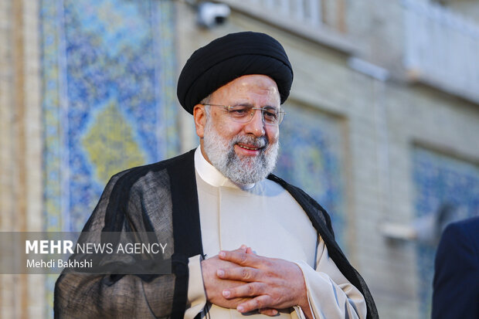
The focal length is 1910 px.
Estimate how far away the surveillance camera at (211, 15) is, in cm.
1590.6
